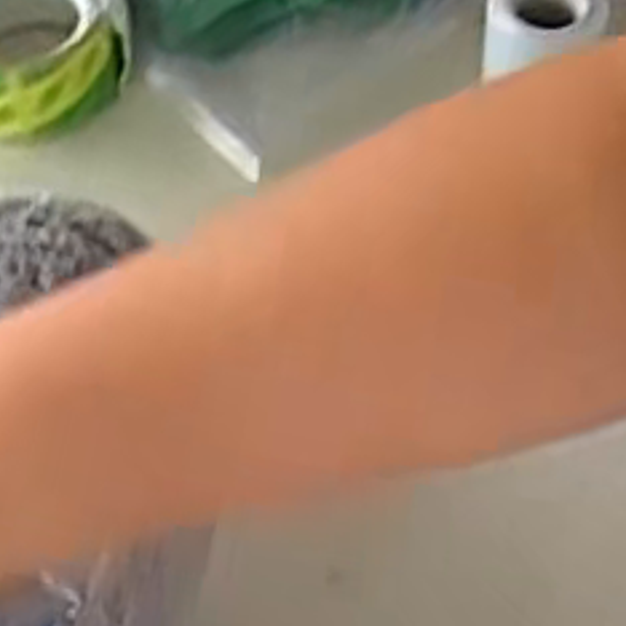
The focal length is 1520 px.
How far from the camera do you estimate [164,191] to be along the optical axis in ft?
2.207

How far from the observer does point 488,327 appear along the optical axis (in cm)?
35.7

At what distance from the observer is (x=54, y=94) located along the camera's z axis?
2.205 feet

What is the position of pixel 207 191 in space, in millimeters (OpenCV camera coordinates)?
(-47, -54, 671)

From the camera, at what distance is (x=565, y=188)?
34.5 centimetres

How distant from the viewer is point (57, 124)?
0.675 meters

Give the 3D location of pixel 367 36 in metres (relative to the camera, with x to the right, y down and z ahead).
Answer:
(0.026, -0.129, 0.705)

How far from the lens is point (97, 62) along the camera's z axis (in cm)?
66.9

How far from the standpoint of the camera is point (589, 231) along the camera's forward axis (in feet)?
1.146

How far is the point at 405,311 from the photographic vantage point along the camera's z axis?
1.154 ft

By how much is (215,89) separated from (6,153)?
0.101 metres

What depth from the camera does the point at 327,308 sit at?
0.349 metres

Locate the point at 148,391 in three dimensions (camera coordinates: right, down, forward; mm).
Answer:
(-37, 18, 349)
